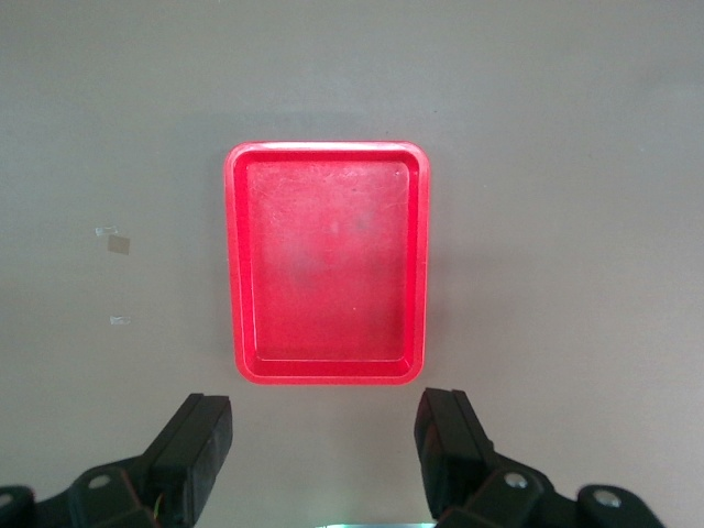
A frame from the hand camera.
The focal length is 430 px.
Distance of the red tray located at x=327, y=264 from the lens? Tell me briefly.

Around 59.8cm.

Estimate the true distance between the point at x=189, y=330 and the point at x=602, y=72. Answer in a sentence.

My estimate is 66.2cm.

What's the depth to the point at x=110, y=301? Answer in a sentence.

It's about 61.3cm away.

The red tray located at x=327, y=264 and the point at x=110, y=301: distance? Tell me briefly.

About 32.1cm apart.

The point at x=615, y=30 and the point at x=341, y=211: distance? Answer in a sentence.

It comes to 41.7cm.

